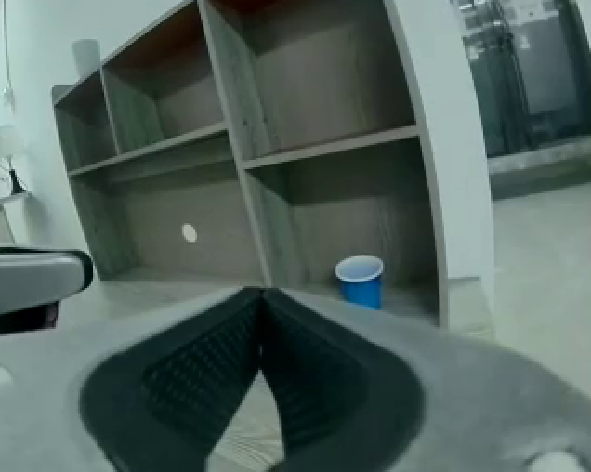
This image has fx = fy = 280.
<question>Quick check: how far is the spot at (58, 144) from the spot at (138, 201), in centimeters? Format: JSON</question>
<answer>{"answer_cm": 55.4}</answer>
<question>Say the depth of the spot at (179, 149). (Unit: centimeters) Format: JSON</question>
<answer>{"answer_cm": 59.2}</answer>
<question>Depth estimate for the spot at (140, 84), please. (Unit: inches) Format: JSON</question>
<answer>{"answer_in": 20.6}</answer>
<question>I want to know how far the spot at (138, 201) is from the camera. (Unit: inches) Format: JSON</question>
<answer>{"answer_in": 28.9}</answer>
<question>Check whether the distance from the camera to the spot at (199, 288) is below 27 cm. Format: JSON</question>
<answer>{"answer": false}</answer>
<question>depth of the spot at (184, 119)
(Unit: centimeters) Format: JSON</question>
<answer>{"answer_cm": 55.8}</answer>
